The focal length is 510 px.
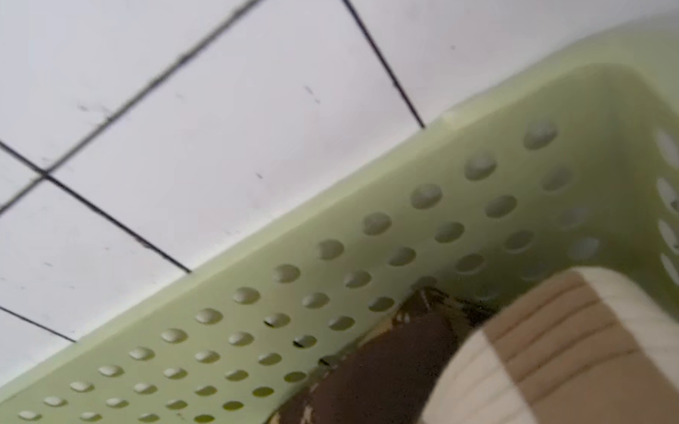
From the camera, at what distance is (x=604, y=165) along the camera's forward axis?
0.131 m

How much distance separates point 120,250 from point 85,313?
31 mm

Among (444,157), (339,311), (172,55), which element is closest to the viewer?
(172,55)

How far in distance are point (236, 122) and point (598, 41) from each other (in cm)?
8.3

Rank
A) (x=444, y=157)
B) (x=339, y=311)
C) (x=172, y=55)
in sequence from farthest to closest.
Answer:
(x=339, y=311)
(x=444, y=157)
(x=172, y=55)

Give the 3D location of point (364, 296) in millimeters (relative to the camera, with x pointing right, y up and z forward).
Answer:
(7, -24, 154)

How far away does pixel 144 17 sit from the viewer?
10.0cm

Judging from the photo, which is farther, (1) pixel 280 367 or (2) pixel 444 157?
(1) pixel 280 367

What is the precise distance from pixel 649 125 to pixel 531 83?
2.5cm

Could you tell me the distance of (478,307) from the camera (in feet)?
0.516

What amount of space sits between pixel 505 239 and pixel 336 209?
4.8 centimetres

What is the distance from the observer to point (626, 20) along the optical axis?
0.120 metres

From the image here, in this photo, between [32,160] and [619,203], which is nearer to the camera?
[32,160]

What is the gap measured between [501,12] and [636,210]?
0.207 ft

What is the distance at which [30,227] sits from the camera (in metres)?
0.131

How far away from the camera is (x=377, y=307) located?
0.158m

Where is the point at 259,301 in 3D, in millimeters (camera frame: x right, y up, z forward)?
(-25, -25, 151)

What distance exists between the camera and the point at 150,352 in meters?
0.162

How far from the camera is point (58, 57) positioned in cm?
10.2

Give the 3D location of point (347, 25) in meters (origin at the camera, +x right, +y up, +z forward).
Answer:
(0.001, 0.037, 0.110)

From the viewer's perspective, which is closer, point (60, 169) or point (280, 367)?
point (60, 169)

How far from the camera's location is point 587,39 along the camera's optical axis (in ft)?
0.395

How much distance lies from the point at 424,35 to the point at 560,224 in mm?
64
